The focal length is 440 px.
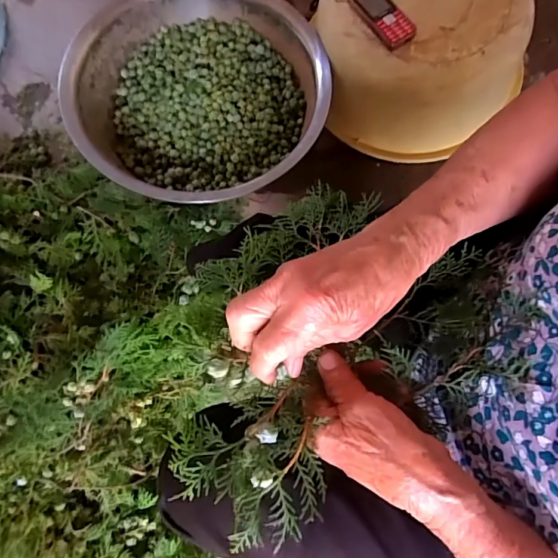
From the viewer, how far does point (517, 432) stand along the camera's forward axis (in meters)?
0.264

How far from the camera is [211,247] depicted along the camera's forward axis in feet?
1.556

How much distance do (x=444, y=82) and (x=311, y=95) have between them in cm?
24.1

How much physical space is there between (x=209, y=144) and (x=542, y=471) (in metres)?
0.759

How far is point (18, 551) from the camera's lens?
609 mm

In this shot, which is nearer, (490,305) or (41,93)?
(490,305)

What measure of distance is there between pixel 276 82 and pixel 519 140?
0.659 m

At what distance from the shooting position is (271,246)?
1.195 ft

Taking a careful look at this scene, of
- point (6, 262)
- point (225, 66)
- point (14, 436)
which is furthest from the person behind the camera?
point (225, 66)

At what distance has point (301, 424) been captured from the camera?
11.15 inches

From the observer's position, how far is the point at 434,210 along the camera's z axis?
294mm

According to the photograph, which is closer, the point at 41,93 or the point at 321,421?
the point at 321,421

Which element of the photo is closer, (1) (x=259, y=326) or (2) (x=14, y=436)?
(1) (x=259, y=326)

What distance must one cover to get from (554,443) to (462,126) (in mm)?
677

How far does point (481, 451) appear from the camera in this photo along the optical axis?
0.975 ft

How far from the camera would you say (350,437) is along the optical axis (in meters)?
0.265

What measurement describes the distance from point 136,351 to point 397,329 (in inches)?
17.18

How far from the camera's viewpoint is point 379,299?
26.8cm

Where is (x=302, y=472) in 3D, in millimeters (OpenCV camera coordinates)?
(15, 118, 267)

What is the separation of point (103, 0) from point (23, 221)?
2.039 feet

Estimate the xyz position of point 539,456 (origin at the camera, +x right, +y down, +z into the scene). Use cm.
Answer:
(15.1, 10.2, 24.7)

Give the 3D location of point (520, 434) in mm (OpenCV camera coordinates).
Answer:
(147, 95, 261)

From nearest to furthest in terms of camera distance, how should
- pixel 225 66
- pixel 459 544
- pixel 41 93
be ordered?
pixel 459 544, pixel 225 66, pixel 41 93
